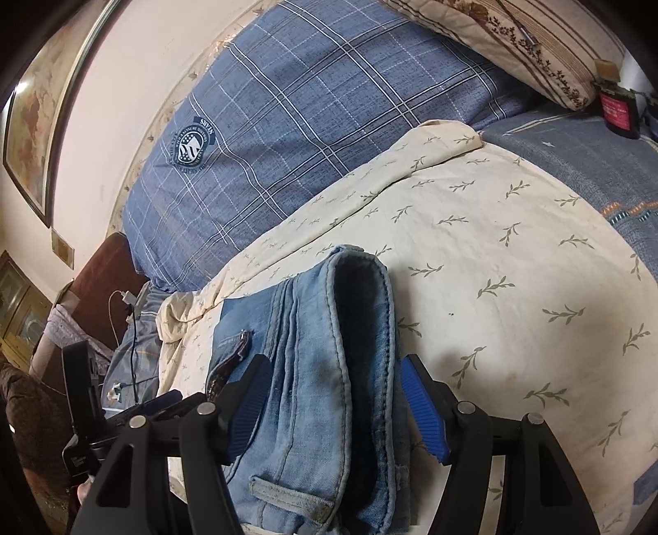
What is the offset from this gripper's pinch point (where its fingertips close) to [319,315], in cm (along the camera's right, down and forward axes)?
(-0.9, -2.2, 1.2)

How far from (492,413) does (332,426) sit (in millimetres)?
85

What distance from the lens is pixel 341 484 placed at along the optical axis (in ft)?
0.305

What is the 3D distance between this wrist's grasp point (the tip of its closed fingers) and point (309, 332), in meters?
0.028

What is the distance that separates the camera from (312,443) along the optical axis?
0.383 ft

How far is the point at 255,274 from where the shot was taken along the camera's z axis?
0.442 m

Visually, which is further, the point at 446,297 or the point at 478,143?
the point at 478,143

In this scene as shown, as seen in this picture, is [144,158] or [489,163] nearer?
[489,163]

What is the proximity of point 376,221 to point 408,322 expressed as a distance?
12.9 cm

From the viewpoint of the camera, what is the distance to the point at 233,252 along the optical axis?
0.566 m

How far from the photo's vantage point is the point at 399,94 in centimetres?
31.3

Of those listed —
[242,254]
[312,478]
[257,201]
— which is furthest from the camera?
[242,254]

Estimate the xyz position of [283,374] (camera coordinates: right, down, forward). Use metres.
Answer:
(-0.032, 0.055, 0.155)

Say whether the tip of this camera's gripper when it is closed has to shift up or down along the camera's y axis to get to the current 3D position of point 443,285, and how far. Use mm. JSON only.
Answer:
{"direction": "up", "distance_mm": 39}

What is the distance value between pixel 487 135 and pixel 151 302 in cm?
94.8

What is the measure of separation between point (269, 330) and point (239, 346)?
29 millimetres

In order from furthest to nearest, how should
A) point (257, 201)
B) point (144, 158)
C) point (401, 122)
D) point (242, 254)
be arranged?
point (144, 158) > point (242, 254) > point (257, 201) > point (401, 122)

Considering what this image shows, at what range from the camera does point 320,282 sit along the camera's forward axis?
146 mm

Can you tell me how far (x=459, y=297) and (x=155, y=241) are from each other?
0.800 m

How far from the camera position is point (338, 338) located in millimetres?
129

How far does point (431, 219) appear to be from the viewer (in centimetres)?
20.6

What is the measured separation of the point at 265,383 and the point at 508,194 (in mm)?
225

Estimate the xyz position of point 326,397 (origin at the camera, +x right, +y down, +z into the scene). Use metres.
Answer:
(-0.004, 0.057, 0.126)

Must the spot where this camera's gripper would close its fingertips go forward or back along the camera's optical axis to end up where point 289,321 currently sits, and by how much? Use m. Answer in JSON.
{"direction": "forward", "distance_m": 0.041}

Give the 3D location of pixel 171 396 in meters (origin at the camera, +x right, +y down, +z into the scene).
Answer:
(-0.201, 0.133, 0.247)

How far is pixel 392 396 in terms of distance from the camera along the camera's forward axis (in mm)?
118
